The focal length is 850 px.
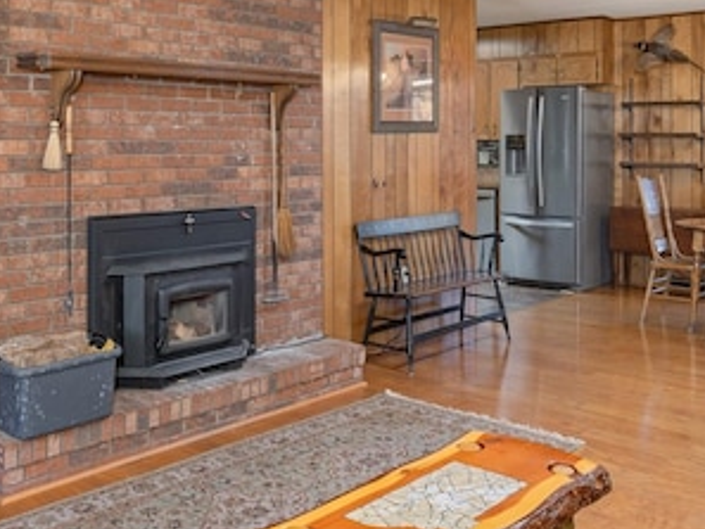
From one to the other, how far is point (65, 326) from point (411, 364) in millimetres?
1966

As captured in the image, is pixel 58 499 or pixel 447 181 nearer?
pixel 58 499

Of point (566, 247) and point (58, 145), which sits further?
point (566, 247)

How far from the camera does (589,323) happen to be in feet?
20.2

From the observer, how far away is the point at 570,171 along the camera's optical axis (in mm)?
7284

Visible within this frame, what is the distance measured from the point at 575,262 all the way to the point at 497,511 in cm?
572

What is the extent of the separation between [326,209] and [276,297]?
655mm

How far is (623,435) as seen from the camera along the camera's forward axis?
3.78m

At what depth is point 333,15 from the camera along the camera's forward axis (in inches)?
198

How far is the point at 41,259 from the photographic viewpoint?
3781mm

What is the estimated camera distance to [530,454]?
7.61 ft

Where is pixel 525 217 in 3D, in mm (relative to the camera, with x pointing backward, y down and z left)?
(-7648, -437, -1596)

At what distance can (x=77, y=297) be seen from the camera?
392 cm

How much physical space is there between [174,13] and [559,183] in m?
4.22

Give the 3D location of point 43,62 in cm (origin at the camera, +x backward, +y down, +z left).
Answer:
(-358, -83, 124)

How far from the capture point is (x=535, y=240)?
7.63 metres

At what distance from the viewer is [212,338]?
432 cm

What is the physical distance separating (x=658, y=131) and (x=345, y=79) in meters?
3.55

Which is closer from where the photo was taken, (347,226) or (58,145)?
(58,145)

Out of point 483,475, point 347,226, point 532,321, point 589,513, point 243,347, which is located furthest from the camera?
point 532,321

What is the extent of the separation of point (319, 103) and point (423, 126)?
3.32ft

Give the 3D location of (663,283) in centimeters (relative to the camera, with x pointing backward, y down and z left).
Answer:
(-638, 15, -241)

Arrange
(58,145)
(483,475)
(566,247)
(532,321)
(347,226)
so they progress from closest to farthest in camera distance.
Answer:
(483,475) → (58,145) → (347,226) → (532,321) → (566,247)
